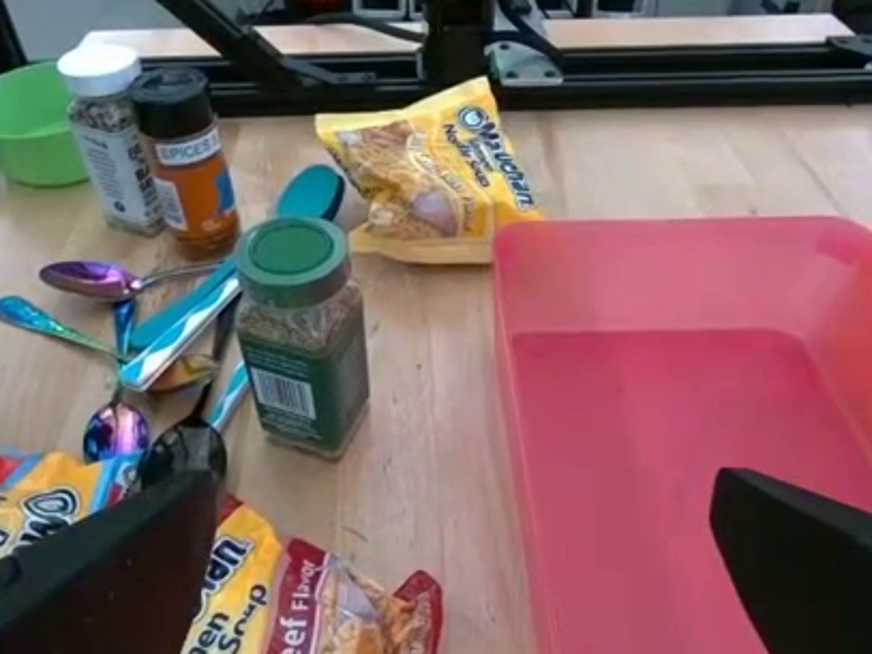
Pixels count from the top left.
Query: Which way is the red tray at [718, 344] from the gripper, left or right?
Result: I'm going with right.
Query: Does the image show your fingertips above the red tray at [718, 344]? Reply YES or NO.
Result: NO.
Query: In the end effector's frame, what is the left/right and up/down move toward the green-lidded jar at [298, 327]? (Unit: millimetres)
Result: The gripper should go 49 mm left and 22 mm down.
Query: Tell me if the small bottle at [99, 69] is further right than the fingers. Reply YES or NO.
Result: NO
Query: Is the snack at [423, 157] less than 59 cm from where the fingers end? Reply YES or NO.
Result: YES
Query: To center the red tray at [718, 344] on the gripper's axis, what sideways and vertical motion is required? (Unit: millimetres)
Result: The sideways and vertical offset from the gripper's axis to the red tray at [718, 344] is 165 mm right and 60 mm down.
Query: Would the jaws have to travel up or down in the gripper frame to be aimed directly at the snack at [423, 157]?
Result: For pointing at the snack at [423, 157], the required vertical shift in gripper coordinates is up.
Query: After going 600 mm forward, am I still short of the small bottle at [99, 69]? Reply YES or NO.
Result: NO
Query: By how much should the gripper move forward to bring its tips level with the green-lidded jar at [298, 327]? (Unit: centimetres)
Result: It's 17 cm.
